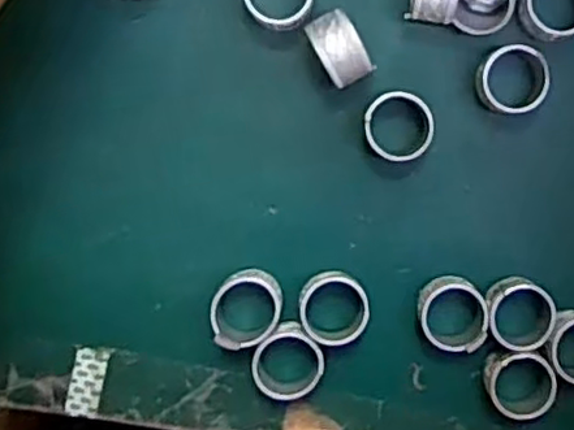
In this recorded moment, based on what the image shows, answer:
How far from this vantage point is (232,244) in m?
0.336

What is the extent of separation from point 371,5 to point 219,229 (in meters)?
0.111

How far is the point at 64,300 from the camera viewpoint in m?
0.344

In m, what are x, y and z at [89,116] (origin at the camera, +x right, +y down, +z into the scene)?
(-0.079, -0.041, 0.334)

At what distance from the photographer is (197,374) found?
34.4cm

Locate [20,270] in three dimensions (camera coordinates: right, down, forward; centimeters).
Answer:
(-10.6, 2.1, 34.4)

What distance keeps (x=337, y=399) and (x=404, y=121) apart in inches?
4.71

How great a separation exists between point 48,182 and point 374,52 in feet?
0.465

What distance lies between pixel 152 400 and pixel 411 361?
0.107 m

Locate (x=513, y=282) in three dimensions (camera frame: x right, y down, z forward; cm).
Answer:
(9.3, 2.8, 32.4)

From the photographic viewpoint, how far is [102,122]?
1.097 ft

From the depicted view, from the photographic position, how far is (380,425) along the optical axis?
34.3 cm

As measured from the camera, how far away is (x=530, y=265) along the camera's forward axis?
0.329m

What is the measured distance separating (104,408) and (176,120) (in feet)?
0.399

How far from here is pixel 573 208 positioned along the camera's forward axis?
0.330 meters

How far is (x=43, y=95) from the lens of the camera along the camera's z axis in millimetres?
333

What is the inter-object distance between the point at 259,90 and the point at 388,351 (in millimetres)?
121

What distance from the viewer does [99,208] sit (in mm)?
339
